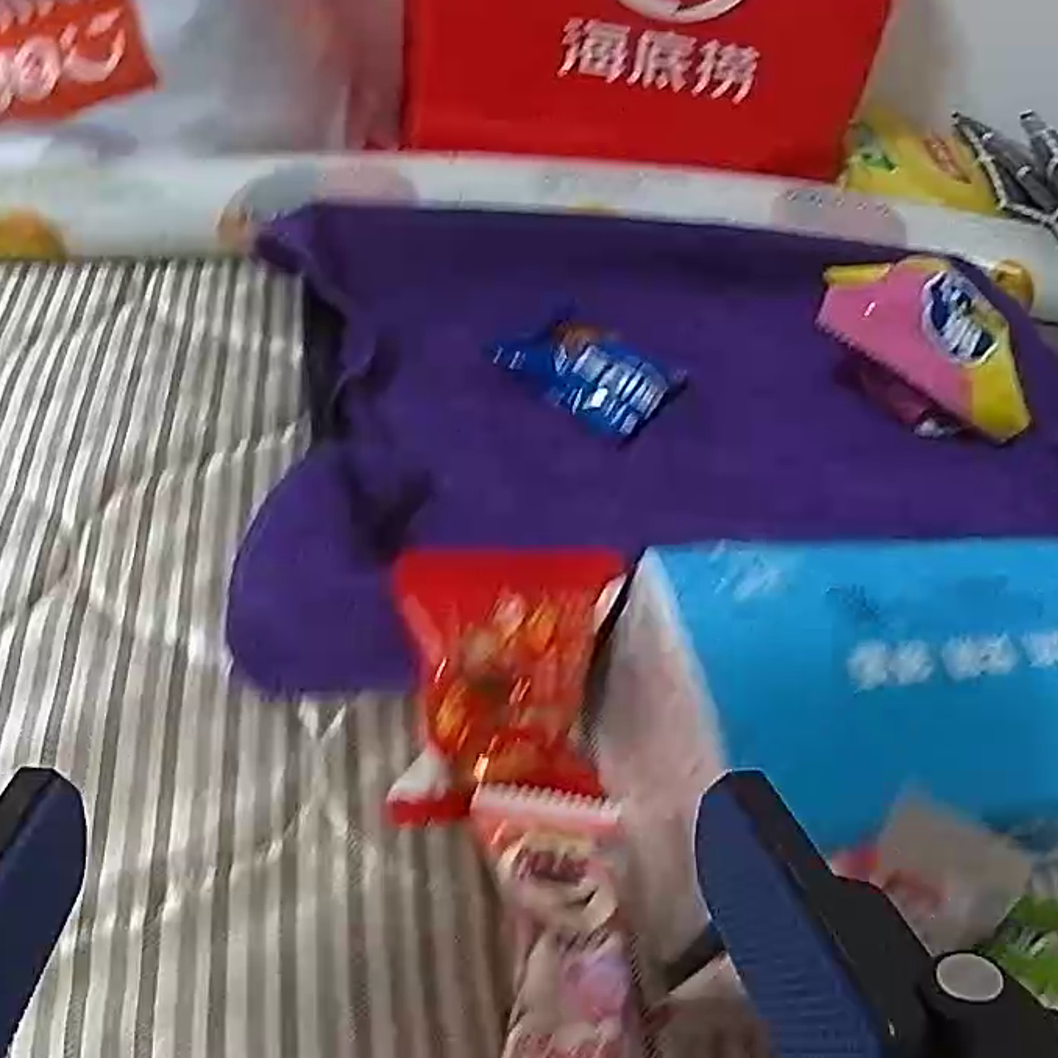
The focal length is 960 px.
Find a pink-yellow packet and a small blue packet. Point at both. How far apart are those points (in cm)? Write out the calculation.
Pink-yellow packet: pixel (932, 345), depth ≈ 31.3 cm
Small blue packet: pixel (589, 379), depth ≈ 33.0 cm
Offset in the image plane ≈ 13.3 cm
Depth offset = 33.0 − 31.3 = 1.7 cm
Total distance = √(offset in the image plane² + depth offset²) = √(13.3² + 1.7²) = 13.4 cm
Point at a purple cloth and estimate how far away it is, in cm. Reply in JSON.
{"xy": [721, 462], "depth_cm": 32.3}
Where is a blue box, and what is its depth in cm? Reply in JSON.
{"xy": [908, 681], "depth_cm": 19.2}
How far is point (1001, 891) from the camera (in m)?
0.166
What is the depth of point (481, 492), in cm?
30.4
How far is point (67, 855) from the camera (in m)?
0.104
